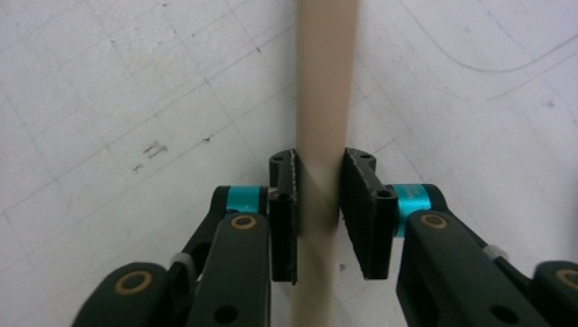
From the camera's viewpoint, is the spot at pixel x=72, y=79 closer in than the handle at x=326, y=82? no
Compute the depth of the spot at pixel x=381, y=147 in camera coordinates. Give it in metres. about 0.106 m
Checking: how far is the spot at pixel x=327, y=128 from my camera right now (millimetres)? about 84 mm
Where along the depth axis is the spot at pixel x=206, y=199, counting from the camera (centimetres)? about 10.9 cm
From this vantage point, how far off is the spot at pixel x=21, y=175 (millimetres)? about 115 mm
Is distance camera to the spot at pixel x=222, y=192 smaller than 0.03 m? no
